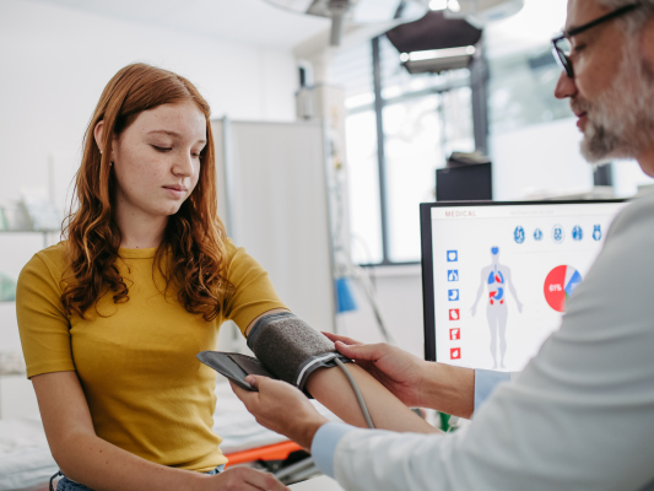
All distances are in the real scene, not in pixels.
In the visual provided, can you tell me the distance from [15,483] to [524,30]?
3968mm

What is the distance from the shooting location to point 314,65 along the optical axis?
3.31 metres

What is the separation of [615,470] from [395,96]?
4468 millimetres

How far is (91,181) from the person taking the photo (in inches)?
45.5

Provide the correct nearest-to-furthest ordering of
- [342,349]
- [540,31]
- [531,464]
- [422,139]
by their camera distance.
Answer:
[531,464] → [342,349] → [540,31] → [422,139]

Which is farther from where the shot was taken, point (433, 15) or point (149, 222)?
point (433, 15)

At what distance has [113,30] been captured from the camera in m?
4.12

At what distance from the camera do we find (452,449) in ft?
1.85

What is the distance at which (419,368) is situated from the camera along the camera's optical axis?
1.07m

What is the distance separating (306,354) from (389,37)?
1506 mm

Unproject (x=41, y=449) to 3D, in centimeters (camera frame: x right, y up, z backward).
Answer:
(-83, -59, -157)

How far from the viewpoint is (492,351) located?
1270 mm

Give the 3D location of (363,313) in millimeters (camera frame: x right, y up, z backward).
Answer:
(329, -610, -4890)

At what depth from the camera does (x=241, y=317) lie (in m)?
1.15

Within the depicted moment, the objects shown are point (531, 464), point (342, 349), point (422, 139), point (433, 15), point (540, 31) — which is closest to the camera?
point (531, 464)

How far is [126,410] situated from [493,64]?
394cm

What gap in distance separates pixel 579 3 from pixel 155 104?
0.77 m

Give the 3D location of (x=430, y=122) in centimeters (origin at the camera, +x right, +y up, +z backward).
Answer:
(86, 103, -455)

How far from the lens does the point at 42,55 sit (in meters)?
3.76

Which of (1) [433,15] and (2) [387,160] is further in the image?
(2) [387,160]

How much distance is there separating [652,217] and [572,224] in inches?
33.6

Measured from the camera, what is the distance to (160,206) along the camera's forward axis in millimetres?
1120

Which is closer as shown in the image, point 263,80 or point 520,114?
point 520,114
